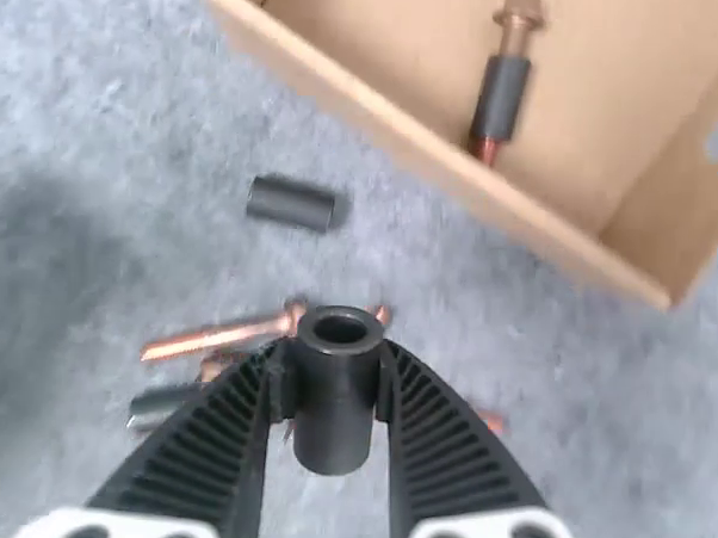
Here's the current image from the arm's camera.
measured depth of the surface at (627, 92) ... 10 in
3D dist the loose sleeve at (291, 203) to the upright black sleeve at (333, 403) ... 5 in
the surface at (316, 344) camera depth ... 4 in
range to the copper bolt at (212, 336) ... 9 in
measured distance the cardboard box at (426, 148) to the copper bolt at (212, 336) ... 5 in
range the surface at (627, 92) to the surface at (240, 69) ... 7 in
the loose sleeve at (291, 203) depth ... 9 in
